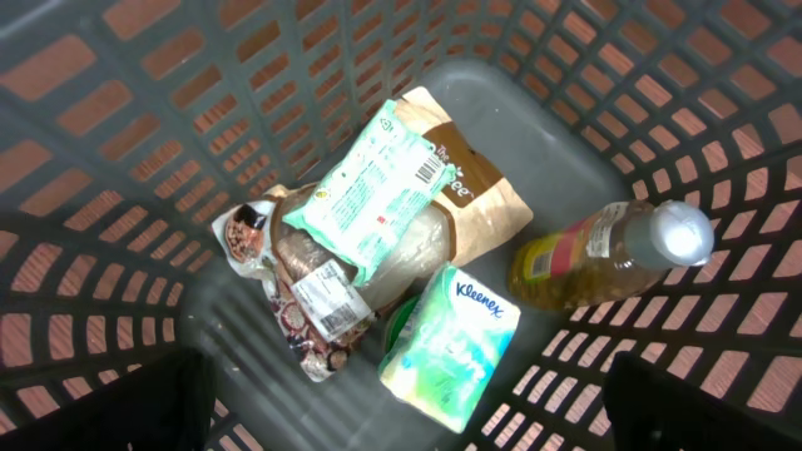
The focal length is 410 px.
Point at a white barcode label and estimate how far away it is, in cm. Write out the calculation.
Pixel: (335, 307)
Opposite edges: (312, 273), (349, 328)
Size in pixels = sqrt((349 - 312)^2 + (328 - 273)^2) = 66 px
Physical size: about 4.8 cm
Distance = focal length * physical size / size in pixels = 410 * 4.8 / 66 = 29.8 cm
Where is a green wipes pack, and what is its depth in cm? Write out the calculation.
Pixel: (391, 174)
Opposite edges: (340, 163), (409, 224)
Size in pixels = sqrt((409 - 340)^2 + (224 - 163)^2) = 92 px
Physical size: about 6.6 cm
Distance = focal length * physical size / size in pixels = 410 * 6.6 / 92 = 29.4 cm
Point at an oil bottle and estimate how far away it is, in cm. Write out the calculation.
Pixel: (597, 262)
Opposite edges: (591, 215), (628, 296)
Size in pixels = sqrt((628 - 591)^2 + (296 - 215)^2) = 89 px
Physical size: about 4.9 cm
Distance = focal length * physical size / size in pixels = 410 * 4.9 / 89 = 22.6 cm
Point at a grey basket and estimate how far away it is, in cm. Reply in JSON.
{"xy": [191, 102], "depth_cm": 18.7}
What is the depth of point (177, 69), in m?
0.169
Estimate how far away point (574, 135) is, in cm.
36.8
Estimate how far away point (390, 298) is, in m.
0.306
